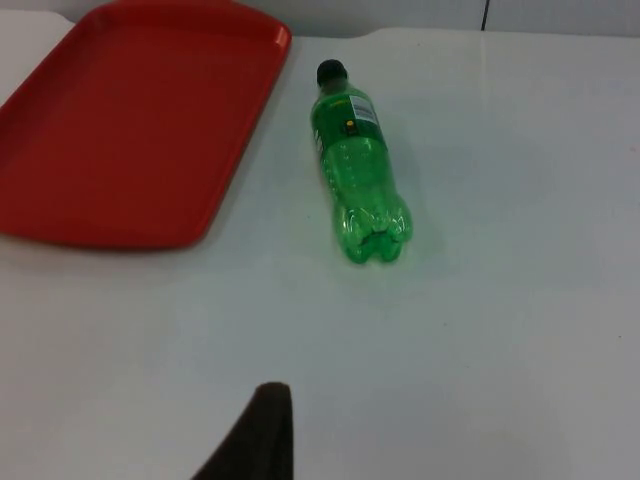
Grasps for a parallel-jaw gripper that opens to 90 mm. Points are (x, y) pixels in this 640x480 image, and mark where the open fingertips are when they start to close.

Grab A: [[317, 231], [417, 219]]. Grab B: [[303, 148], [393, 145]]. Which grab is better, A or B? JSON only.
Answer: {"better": "B", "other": "off_balance"}

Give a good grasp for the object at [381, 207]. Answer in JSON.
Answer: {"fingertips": [[305, 152], [391, 140]]}

